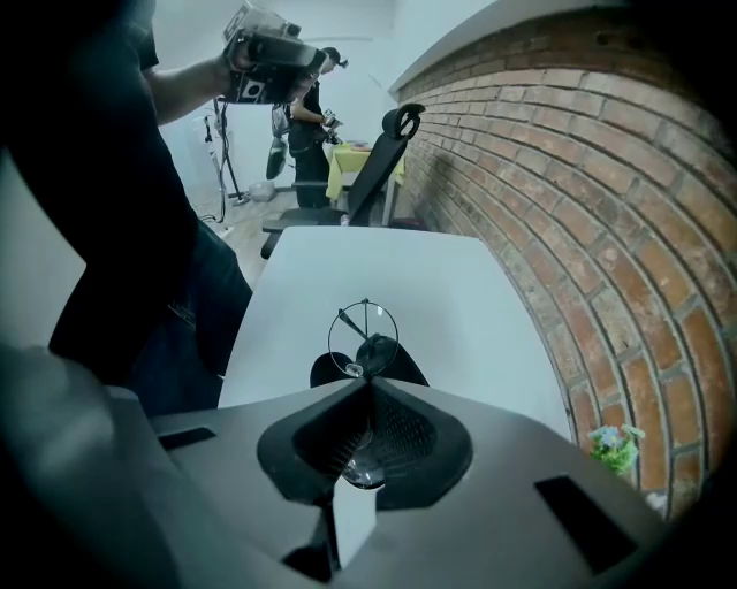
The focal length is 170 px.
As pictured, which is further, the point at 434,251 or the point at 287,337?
the point at 434,251

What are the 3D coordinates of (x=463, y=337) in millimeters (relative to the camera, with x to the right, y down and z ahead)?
(168, 80, 286)

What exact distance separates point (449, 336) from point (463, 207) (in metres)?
0.563

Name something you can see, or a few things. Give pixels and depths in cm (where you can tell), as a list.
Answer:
- office chair (375,161): 70.8 cm
- dark glasses case (325,369)

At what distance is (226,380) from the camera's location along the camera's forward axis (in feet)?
0.658

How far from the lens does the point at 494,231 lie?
1.453 feet

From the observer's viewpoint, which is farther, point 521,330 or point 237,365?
point 521,330

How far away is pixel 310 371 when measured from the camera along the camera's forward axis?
23.0cm

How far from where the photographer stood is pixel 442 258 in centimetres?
41.6

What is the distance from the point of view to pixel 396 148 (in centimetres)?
52.3

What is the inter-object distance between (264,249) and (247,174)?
2153 mm

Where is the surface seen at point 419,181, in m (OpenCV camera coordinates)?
(0.333, -0.752, 1.024)

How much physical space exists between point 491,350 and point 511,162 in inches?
19.72

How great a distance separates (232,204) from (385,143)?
2459mm

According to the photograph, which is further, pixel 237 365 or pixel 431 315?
pixel 431 315

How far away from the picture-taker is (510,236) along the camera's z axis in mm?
383

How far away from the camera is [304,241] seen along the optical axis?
40.4 cm

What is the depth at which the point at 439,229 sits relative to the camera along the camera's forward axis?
0.802 meters
